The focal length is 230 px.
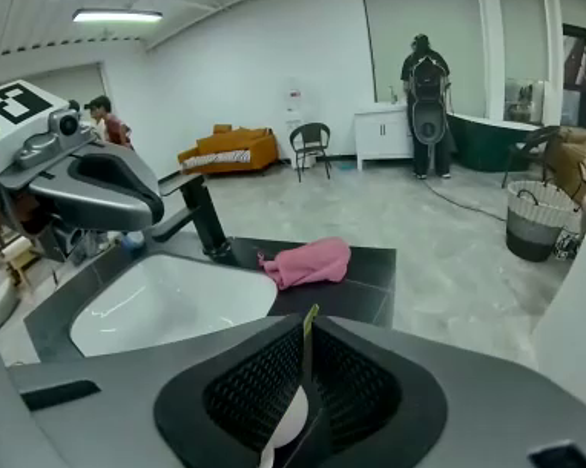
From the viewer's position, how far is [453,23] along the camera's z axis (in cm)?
181.4

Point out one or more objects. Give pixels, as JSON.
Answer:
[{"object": "cup", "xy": [292, 418]}, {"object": "spoon handle", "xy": [309, 324]}]

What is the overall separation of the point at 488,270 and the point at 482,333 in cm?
47.2

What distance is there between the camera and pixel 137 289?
1.641 feet

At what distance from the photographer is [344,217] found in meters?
2.024

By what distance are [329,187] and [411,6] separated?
2640 mm

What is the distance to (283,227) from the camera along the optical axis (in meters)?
2.075

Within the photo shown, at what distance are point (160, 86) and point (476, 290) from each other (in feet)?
17.963

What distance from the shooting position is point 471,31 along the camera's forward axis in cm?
177.2

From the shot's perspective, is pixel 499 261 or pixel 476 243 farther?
pixel 476 243

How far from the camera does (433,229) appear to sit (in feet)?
5.297

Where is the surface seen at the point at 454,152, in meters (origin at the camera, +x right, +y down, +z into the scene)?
(2.136, -1.026, 2.528)

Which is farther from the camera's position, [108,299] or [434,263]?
[434,263]

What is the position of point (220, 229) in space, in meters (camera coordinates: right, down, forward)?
(-0.170, -0.009, 0.534)

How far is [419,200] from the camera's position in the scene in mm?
1997

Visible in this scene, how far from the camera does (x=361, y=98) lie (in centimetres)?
278.1

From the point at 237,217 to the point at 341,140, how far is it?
193.7 cm
